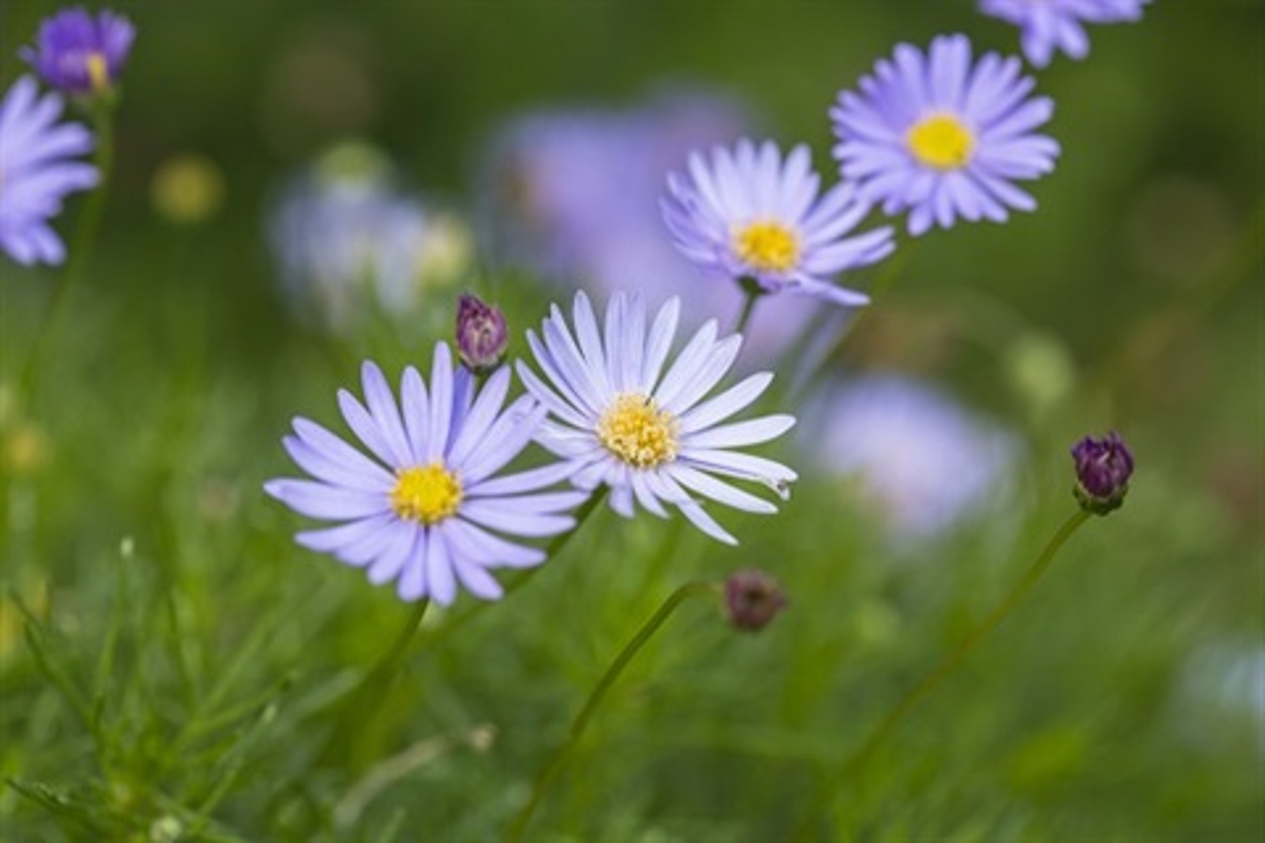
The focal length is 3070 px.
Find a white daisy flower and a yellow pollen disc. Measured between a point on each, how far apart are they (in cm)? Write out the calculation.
White daisy flower: at (652, 412), depth ≈ 28.7 cm
Yellow pollen disc: at (639, 430), depth ≈ 28.4 cm
Difference across the image ≈ 0.2 cm
Depth difference = 28.7 − 28.4 = 0.3 cm
Straight-line distance = √(difference across the image² + depth difference²) = √(0.2² + 0.3²) = 0.4 cm
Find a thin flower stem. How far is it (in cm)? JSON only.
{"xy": [77, 251], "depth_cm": 34.0}
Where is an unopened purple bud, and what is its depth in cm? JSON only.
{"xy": [1102, 472], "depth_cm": 28.5}
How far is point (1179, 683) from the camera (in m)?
0.420
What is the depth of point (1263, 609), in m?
0.442
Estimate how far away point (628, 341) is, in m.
0.288
